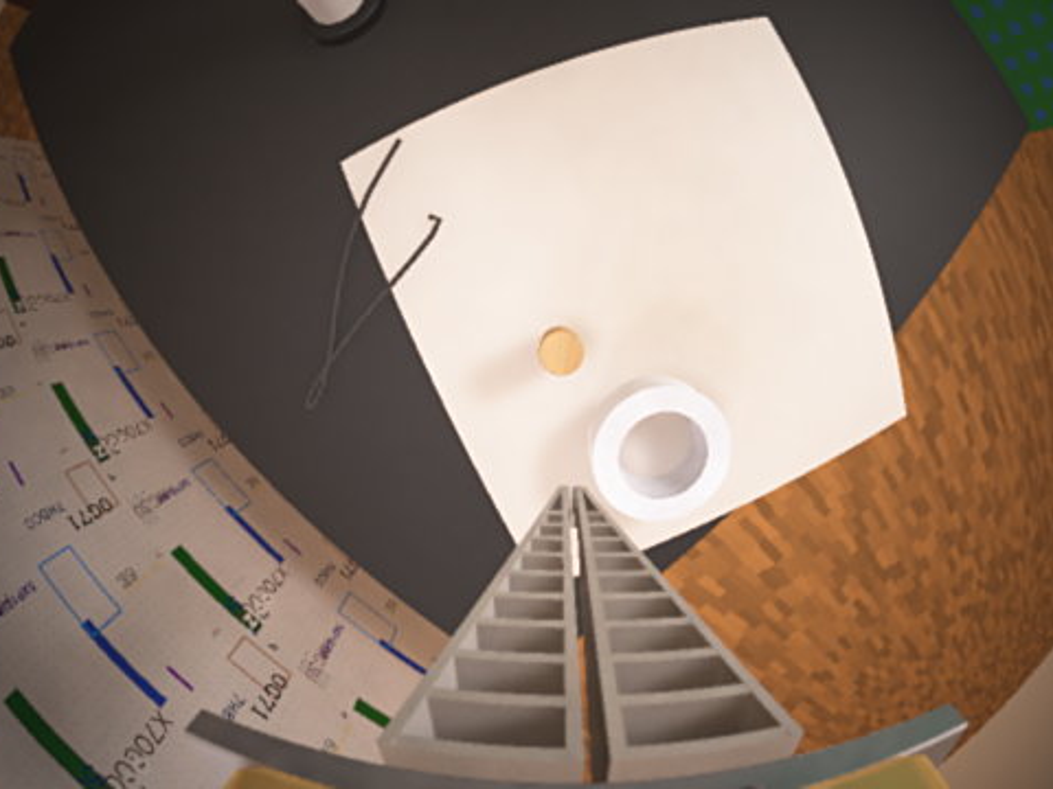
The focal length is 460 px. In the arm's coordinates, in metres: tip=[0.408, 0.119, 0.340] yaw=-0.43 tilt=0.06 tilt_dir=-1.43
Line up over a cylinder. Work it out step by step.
Cylinder: at (560, 351)
Going straight down, the gripper lands at: (556, 376)
Error right in the image ≈ 0.001 m
Error up in the image ≈ 0.028 m
Image right, in the arm's axes = (cos(yaw), sin(yaw)) = (cos(-0.43), sin(-0.43)) = (0.909, -0.417)
Image up, in the arm's axes = (-sin(yaw), cos(yaw)) = (0.417, 0.909)
Move = error right × image right + error up × image up = 0.001 × (0.909, -0.417) + 0.028 × (0.417, 0.909) = (0.013, 0.025) m
Goal = tip + move = (0.408, 0.119) + (0.013, 0.025) = (0.421, 0.144) m
Distance to move = √(0.013² + 0.025²) = 0.028 m
Lined up already (within 0.02 m)? 0.028 ≥ 0.02, so no
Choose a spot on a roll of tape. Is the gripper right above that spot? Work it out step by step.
Roll of tape: at (681, 478)
Going straight down, the gripper lands at: (556, 376)
Error right in the image ≈ 0.110 m
Error up in the image ≈ -0.085 m
Image right, in the arm's axes = (cos(yaw), sin(yaw)) = (cos(-0.43), sin(-0.43)) = (0.909, -0.417)
Image up, in the arm's axes = (-sin(yaw), cos(yaw)) = (0.417, 0.909)
Move = error right × image right + error up × image up = 0.110 × (0.909, -0.417) + (-0.085) × (0.417, 0.909) = (0.065, -0.123) m
Goal = tip + move = (0.408, 0.119) + (0.065, -0.123) = (0.473, -0.004) m
Distance to move = √(0.065² + (-0.123)²) = 0.139 m
Lined up (within 0.02 m)? 0.139 ≥ 0.02, so no
